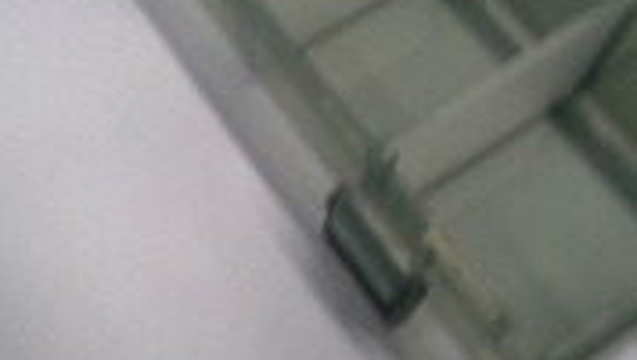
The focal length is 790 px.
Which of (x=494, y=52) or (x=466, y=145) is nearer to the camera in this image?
(x=466, y=145)

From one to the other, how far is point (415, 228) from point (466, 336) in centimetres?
2.5

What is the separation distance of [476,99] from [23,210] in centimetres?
10.7

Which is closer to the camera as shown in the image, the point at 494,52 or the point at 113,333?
the point at 113,333

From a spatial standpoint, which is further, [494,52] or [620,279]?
[494,52]

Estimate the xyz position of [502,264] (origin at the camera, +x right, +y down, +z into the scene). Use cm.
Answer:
(4.1, 1.9, 17.8)

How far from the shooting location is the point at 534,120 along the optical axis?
0.191 meters

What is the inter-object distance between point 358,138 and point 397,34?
65 mm

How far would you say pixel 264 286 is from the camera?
176mm

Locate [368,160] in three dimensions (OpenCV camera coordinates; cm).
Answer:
(0.9, -0.4, 14.4)

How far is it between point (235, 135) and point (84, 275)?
4.9 cm

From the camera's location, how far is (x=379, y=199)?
146 millimetres

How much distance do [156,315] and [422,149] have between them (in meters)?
0.070

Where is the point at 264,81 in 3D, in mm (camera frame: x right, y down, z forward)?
(-13, -24, 191)

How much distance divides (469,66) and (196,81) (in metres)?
0.068

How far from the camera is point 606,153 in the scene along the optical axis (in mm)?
188

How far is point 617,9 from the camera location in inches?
6.14

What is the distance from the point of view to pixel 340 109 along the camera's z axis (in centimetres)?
14.6

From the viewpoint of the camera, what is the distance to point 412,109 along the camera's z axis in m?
0.193

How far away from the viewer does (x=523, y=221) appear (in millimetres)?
182

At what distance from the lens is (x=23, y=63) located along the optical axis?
198 mm
